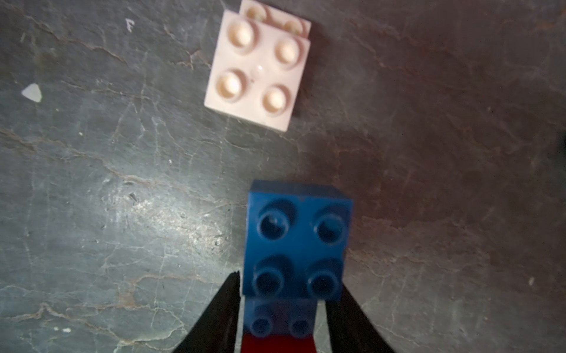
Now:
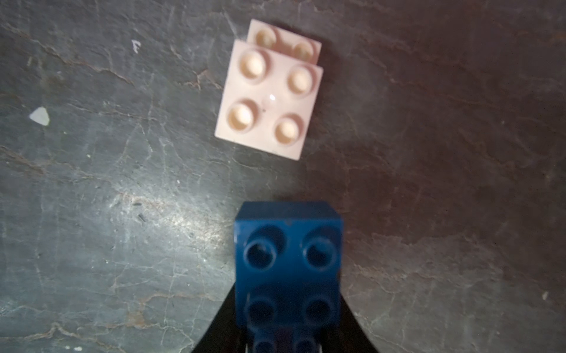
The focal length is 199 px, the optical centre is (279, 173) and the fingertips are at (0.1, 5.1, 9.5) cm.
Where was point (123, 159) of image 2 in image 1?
[115, 137]
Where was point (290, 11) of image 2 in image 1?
out of view
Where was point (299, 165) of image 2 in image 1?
[291, 147]
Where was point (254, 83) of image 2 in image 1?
[243, 53]
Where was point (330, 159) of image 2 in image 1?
[321, 141]
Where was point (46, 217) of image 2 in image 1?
[36, 195]
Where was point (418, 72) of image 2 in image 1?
[406, 57]
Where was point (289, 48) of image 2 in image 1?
[279, 25]
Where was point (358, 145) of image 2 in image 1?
[348, 128]
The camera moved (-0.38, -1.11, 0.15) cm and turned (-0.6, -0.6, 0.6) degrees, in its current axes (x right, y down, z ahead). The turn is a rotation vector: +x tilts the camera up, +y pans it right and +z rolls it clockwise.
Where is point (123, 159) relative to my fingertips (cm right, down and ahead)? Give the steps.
Match in image 1: (115, 137)
Lens distortion: small
With the camera's turn undone = (115, 137) rotated by (0.6, 0.6, -0.6) degrees = (118, 137)
Disparity in y = 137 − 159 = -22 px
Pixels from centre = 137 − 173 = -36 px
Depth = (focal length × move down − pixels from centre × move ahead) ÷ disparity = (199 × (-1.11) − (-36) × 0.15) ÷ (-22) = (-220.89 − (-5.4)) ÷ (-22) = -215.49 ÷ (-22) = 9.8 cm
Right of the camera = (x − centre x) × depth ÷ focal length = (123 − 279) × 9.8 ÷ 199 = -7.7 cm
Down from the camera = (y − centre y) × depth ÷ focal length = (159 − 173) × 9.8 ÷ 199 = -0.7 cm
From the fingertips = (right, down, depth) − fingertips = (-7.7, -0.7, 9.8) − (0.1, 5.1, 9.5) = (-7.8, -5.8, 0.3) cm
Between the fingers? no
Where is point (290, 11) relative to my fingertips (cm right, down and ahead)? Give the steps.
Match in image 1: out of view, so can't triangulate
Depth by eye ≈ 10.1 cm
Right of the camera ≈ 0.5 cm
Down from the camera ≈ -7.7 cm
From the fingertips = (right, down, depth) − fingertips = (0.5, -7.7, 10.1) − (0.1, 5.1, 9.5) = (0.4, -12.8, 0.6) cm
Between the fingers? no
